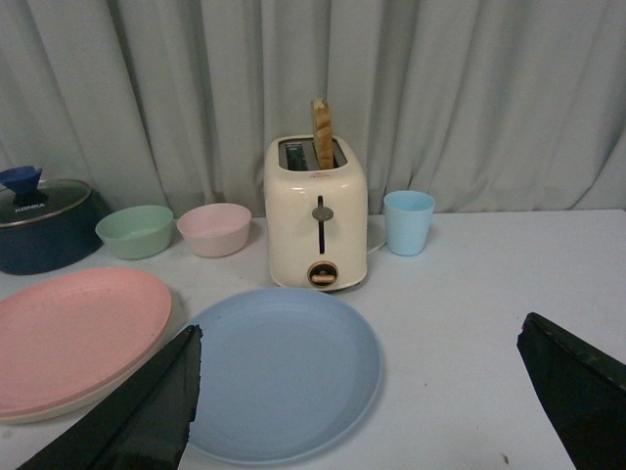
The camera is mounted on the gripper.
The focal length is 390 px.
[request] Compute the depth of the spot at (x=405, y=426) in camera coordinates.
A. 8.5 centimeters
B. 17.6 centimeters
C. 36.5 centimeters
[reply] C. 36.5 centimeters
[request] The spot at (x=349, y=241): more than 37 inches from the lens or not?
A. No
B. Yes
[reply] A. No
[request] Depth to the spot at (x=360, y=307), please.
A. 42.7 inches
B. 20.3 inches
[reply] B. 20.3 inches
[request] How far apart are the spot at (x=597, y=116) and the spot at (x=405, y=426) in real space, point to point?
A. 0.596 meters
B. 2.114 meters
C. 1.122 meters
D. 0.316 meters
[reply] A. 0.596 meters
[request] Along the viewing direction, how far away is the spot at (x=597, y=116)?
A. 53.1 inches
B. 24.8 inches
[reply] B. 24.8 inches
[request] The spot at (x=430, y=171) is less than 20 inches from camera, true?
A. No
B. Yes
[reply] A. No
